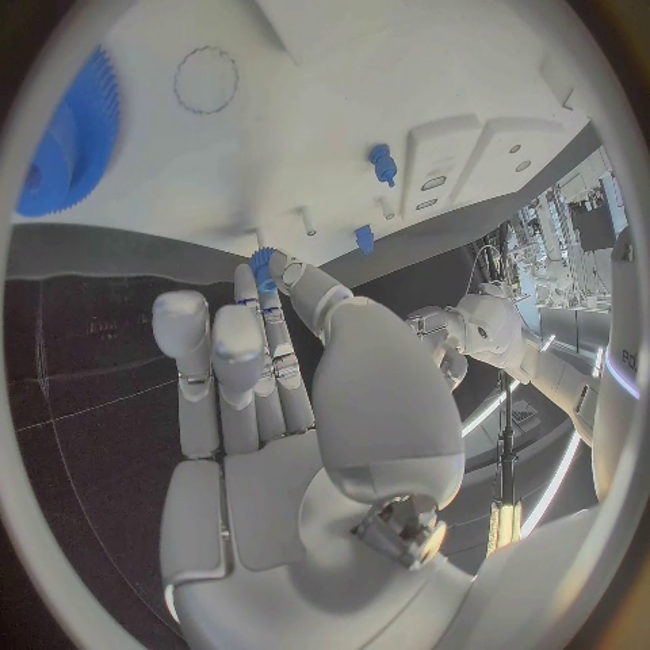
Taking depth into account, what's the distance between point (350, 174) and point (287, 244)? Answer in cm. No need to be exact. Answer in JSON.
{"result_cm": 9}

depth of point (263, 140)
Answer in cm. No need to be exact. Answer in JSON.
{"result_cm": 7}

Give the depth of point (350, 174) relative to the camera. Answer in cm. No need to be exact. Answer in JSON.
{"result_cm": 11}

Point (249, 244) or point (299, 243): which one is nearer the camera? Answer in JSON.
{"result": "point (249, 244)"}

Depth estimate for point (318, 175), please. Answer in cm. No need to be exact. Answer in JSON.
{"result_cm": 11}

